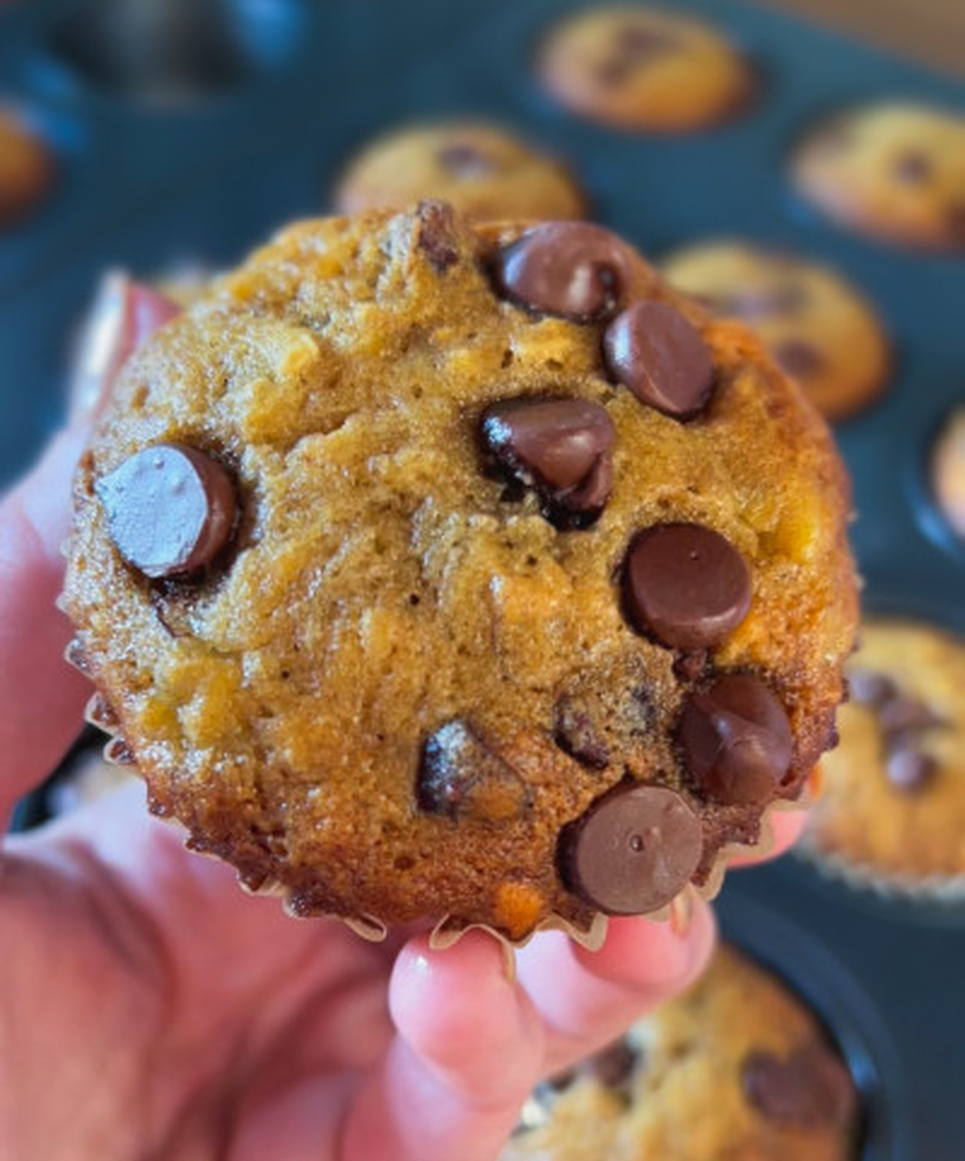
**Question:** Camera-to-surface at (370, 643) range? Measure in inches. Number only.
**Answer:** 7.1

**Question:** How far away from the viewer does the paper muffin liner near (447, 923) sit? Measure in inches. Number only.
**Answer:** 7.3

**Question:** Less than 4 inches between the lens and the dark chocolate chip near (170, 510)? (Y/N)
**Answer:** N

